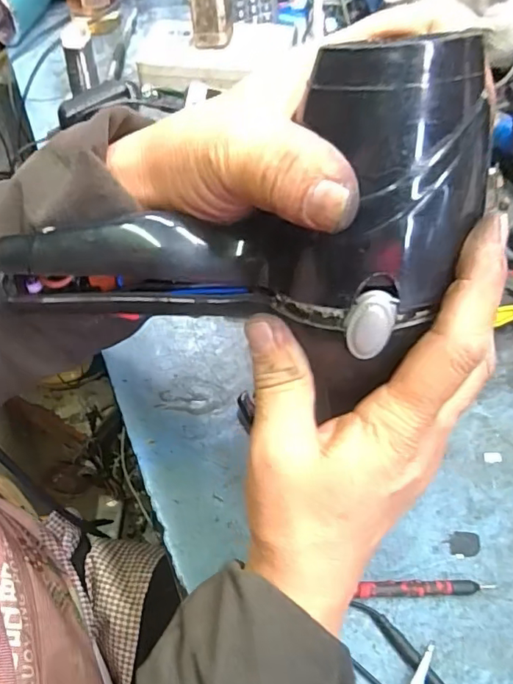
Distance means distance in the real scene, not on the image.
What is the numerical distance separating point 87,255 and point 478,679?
328mm

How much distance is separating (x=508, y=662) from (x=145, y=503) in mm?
951

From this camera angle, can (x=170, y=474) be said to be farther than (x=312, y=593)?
Yes

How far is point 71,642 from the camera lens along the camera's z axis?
0.310 metres

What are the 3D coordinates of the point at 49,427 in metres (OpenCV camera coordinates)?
(-0.552, 0.247, 1.251)

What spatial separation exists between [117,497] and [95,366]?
312 mm

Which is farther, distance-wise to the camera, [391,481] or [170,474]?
[170,474]

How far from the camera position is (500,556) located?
340 mm

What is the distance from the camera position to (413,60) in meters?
0.202

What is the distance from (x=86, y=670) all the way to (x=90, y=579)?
0.399 feet

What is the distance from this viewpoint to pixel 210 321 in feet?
1.443

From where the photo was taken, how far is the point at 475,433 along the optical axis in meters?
0.399

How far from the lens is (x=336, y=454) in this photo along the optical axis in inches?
8.63

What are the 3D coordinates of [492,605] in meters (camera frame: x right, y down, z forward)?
(0.149, 0.176, 0.317)

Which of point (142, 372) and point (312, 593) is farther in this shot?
point (142, 372)

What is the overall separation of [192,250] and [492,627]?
29.1cm

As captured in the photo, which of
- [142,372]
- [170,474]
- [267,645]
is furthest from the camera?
[142,372]

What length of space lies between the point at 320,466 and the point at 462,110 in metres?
0.132

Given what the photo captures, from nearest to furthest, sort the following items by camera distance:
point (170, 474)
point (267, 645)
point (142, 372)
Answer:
point (267, 645), point (170, 474), point (142, 372)

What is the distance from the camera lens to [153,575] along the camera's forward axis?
0.421 m

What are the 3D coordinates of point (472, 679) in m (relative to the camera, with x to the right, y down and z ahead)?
(0.130, 0.210, 0.287)

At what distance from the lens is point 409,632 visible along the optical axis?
300mm

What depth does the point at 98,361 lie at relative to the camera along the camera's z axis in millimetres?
1173
